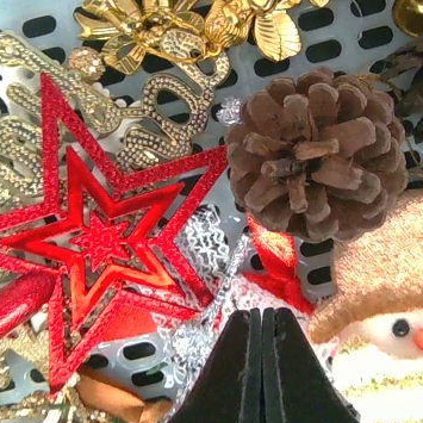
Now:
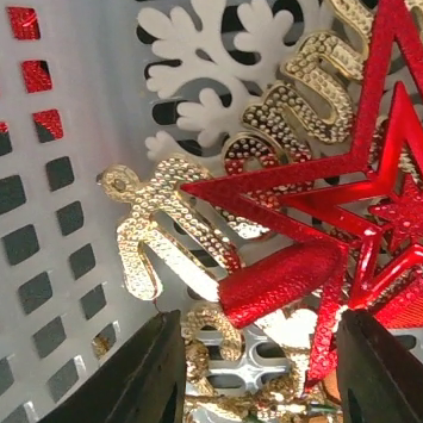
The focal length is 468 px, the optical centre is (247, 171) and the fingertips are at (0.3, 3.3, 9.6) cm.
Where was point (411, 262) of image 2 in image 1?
[112, 278]
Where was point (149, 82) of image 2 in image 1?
out of view
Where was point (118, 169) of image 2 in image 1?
out of view
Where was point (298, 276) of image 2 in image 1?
[21, 300]
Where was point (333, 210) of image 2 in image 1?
[41, 245]
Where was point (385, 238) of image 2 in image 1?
[87, 262]
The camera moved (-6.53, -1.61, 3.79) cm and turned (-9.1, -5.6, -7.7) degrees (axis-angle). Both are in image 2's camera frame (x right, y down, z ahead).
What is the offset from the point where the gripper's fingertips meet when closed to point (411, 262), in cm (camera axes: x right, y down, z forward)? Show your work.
Same point in image 1: (112, 278)
Lens distortion: small
Without the rotation = (112, 278) rotated by (9.1, 5.6, 7.7) degrees = (155, 185)
Shift in x = 155 - 411 = -256 px
Pixels from centre = 155 - 247 = -92 px
Depth = (focal length * move right - pixels from centre * move ahead) / shift = (468 * (-6.53) - (-92) * 3.79) / (-256) = (-3056.04 - (-348.68)) / (-256) = -2707.36 / (-256) = 10.6 cm
Right of the camera = (x - centre x) * depth / focal length = (411 - 247) * 10.6 / 468 = 3.7 cm
Down from the camera = (y - centre y) * depth / focal length = (262 - 171) * 10.6 / 468 = 2.1 cm
Offset = (right, down, depth) - fingertips = (3.7, 2.1, 10.6) - (0.3, 3.3, 9.6) = (3.4, -1.2, 1.0) cm
Between the fingers? no
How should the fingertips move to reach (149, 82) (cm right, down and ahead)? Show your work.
Same point in image 1: out of view, so can't triangulate
Depth by eye ~ 11.0 cm
Right of the camera = (x - centre x) * depth / focal length = (149 - 247) * 11.0 / 468 = -2.3 cm
Down from the camera = (y - centre y) * depth / focal length = (82 - 171) * 11.0 / 468 = -2.1 cm
Offset = (right, down, depth) - fingertips = (-2.3, -2.1, 11.0) - (0.3, 3.3, 9.6) = (-2.6, -5.4, 1.4) cm
Between the fingers? no
